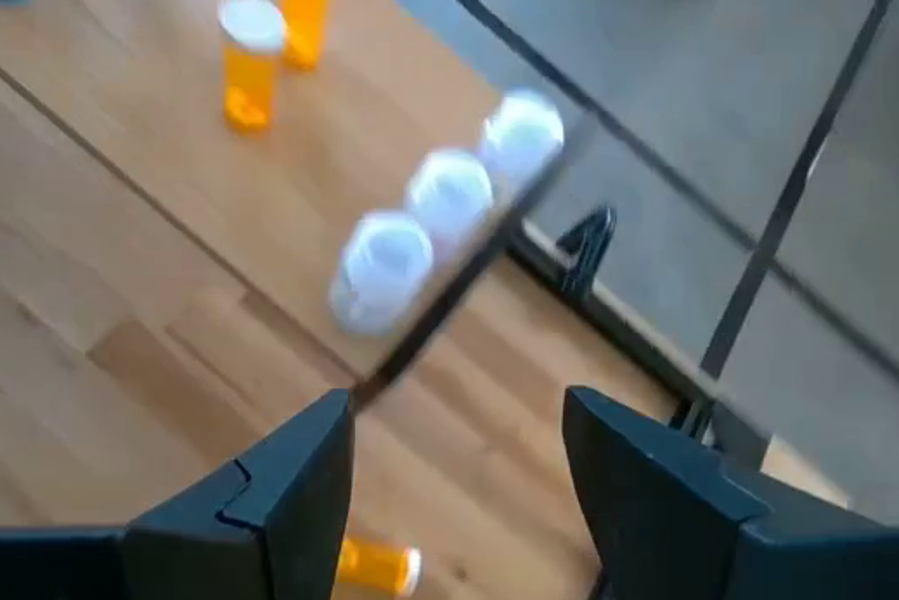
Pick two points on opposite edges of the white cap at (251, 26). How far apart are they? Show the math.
Real size ≈ 2.5 cm
Edge pixels: (222, 26), (284, 26)
Apparent size = 284 - 222 = 62 px
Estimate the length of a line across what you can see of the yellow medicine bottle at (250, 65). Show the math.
Real size ≈ 2.3 cm
Edge pixels: (224, 65), (278, 65)
Apparent size = 278 - 224 = 54 px
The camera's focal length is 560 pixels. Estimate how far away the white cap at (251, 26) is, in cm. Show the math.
Distance = focal length · real size / apparent size = 560 · 2.5 / 62 = 22.6 cm
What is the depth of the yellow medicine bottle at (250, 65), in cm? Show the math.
Distance = focal length · real size / apparent size = 560 · 2.3 / 54 = 23.9 cm
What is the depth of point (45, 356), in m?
0.35
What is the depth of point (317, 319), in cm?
26.0
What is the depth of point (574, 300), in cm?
49.0
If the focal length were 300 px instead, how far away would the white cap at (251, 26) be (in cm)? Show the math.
Distance = focal length · real size / apparent size = 300 · 2.5 / 62 = 12.1 cm
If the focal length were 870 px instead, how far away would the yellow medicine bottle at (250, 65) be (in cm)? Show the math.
Distance = focal length · real size / apparent size = 870 · 2.3 / 54 = 37.1 cm
